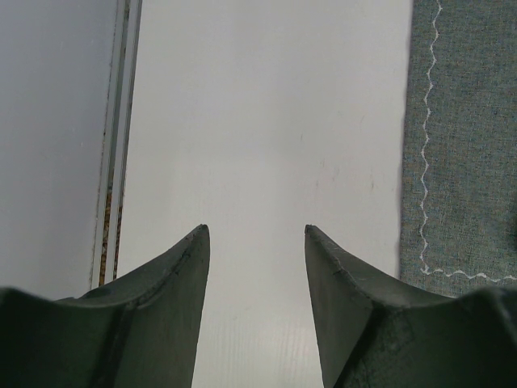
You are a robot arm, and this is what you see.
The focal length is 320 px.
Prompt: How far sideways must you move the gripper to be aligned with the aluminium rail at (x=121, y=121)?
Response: Something like 16.4 cm to the left.

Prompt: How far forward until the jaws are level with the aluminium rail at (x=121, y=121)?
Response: About 22.7 cm, forward only.

